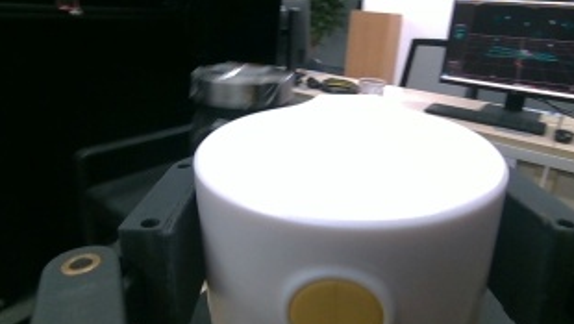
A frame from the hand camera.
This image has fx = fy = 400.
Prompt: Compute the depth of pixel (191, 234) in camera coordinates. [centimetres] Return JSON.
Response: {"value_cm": 8.1}

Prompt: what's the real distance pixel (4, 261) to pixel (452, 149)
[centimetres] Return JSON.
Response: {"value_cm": 153.0}

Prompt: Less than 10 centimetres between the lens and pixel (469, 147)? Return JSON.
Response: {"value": true}

